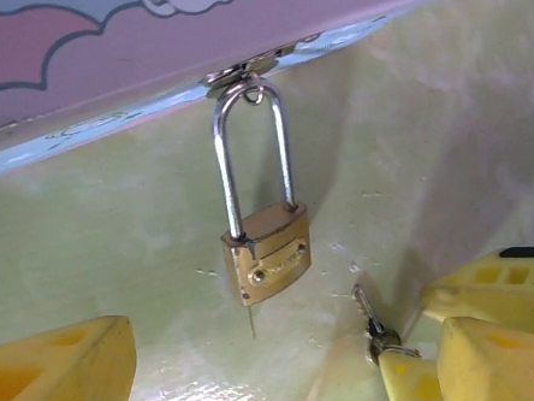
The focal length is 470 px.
Toward the brass padlock at (x=266, y=254), the pastel cartoon tin at (x=136, y=31) must move in the image in this vertical direction: down.
In the image, the sideways direction away from the small key at (x=369, y=316) for the gripper is left.
Sideways direction for the pastel cartoon tin at (x=136, y=31) to reach alignment with the gripper, in image terms: right.
direction to move the brass padlock at (x=266, y=254) to reach the small key at (x=369, y=316), left or right: right
